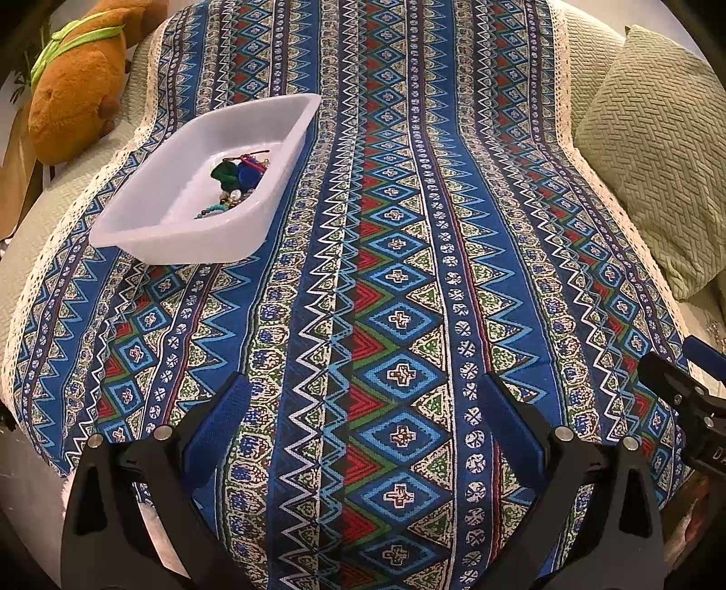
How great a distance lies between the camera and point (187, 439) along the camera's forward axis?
6.2 cm

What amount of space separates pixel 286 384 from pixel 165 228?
0.446 feet

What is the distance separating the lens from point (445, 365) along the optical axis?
15.9 cm

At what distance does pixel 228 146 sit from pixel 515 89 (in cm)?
46.3

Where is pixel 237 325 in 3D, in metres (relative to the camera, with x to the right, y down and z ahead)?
(-0.088, 0.021, 0.183)

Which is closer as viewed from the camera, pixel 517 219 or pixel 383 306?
pixel 383 306

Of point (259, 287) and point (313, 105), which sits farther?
point (313, 105)

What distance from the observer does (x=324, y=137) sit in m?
0.35

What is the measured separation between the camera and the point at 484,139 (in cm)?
33.4

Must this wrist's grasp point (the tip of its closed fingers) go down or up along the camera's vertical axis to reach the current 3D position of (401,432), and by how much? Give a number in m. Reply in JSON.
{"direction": "down", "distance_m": 0.039}

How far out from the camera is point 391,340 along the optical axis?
0.17 metres

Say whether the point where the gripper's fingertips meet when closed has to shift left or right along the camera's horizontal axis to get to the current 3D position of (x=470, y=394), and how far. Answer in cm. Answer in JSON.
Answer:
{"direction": "right", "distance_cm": 6.3}

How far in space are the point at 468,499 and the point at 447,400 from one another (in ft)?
0.20

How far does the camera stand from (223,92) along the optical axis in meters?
0.32

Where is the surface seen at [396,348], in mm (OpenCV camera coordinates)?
(20, 31, 167)

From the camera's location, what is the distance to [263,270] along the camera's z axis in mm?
213

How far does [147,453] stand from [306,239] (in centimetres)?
20.3

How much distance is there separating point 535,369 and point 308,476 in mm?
149

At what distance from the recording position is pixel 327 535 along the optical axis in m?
0.10

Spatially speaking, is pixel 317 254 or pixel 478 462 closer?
pixel 478 462

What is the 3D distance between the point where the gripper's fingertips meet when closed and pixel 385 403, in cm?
3.3

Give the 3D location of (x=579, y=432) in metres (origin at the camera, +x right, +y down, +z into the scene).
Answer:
(0.136, 0.085, 0.120)

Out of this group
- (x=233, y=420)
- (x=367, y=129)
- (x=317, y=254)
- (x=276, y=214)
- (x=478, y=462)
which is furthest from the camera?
(x=367, y=129)

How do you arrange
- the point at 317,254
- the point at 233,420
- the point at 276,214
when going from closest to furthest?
the point at 233,420 → the point at 317,254 → the point at 276,214

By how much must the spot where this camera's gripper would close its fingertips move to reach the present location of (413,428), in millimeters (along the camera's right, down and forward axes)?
(28, 37, 8)

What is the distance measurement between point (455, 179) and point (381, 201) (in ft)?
0.30

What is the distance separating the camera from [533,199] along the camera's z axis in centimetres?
25.2
